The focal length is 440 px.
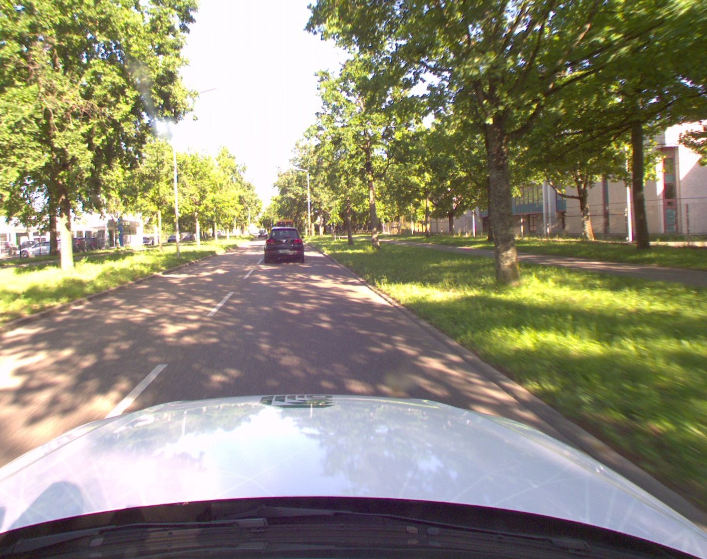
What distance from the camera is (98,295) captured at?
10.7 m

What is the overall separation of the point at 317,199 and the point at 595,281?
158 ft

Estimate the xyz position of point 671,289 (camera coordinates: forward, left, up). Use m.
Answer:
(8.88, -5.52, -0.10)

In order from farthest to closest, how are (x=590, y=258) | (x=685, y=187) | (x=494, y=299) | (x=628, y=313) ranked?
1. (x=685, y=187)
2. (x=590, y=258)
3. (x=494, y=299)
4. (x=628, y=313)

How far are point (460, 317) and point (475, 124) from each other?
17.3ft

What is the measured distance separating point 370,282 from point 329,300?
2.87 meters

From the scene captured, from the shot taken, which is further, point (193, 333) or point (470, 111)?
point (470, 111)

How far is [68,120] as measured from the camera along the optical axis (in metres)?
11.1

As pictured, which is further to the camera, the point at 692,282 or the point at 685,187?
the point at 685,187

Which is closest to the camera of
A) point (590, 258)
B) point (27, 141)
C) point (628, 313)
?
point (628, 313)

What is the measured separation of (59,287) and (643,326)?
12.2 meters

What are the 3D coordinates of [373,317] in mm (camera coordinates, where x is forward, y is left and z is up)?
(7754, -267, -612)

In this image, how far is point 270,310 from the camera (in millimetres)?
8380

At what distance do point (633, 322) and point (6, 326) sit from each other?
971cm

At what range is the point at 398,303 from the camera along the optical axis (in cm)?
897

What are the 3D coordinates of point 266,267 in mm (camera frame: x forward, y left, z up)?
(17483, 3593, 473)

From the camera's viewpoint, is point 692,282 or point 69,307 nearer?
point 69,307

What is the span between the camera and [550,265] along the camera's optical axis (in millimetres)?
13338

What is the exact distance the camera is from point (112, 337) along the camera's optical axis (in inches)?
248

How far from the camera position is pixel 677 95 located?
14241mm

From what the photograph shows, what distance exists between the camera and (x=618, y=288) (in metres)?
9.21

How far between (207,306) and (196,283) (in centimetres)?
454

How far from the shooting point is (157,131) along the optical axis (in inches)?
661
